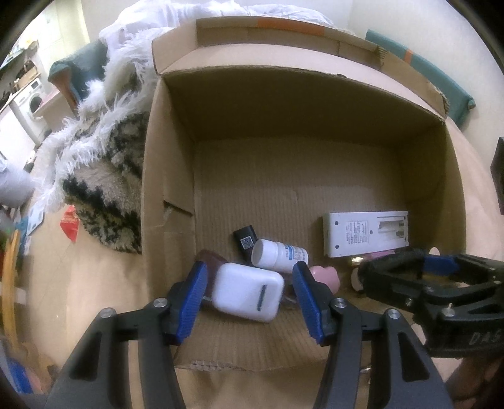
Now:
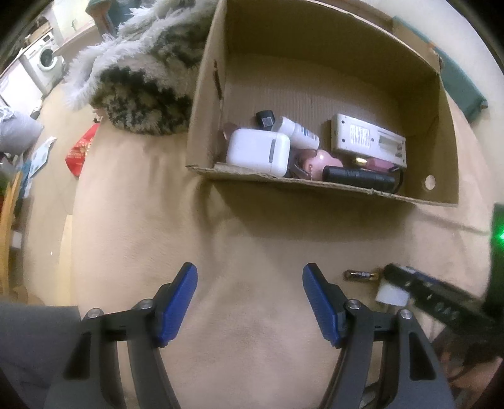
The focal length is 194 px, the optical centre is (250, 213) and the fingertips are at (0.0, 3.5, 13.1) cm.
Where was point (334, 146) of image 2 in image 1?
[326, 253]
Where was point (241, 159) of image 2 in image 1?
[227, 304]
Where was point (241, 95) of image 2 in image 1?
[213, 205]
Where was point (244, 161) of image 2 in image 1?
[231, 307]
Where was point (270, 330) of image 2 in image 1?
out of view
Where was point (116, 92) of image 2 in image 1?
[82, 205]
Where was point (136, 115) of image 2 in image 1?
[109, 233]
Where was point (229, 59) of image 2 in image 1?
[194, 154]
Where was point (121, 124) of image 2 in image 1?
[97, 238]
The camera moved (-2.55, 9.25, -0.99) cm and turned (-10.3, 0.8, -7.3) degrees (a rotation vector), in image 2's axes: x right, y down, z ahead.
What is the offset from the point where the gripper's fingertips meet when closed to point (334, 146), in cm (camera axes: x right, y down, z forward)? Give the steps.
Same point in image 1: (326, 253)
Lens distortion: too large to triangulate
Depth by eye ~ 19.7 cm
Right of the camera ~ 9.6 cm
Down from the camera ~ -7.6 cm
Offset = (right, down, depth) - fingertips = (9.6, -7.6, 19.7) - (0.0, 3.5, 13.1) = (9.6, -11.1, 6.6) cm
Between the fingers? no
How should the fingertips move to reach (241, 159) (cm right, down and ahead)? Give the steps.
Same point in image 1: (227, 304)
Lens distortion: too large to triangulate
Depth by eye ~ 16.1 cm
Right of the camera ~ -0.7 cm
Down from the camera ~ -4.7 cm
Offset = (right, down, depth) - fingertips = (-0.7, -4.7, 16.1) - (0.0, 3.5, 13.1) = (-0.7, -8.2, 3.0) cm
Between the fingers? no
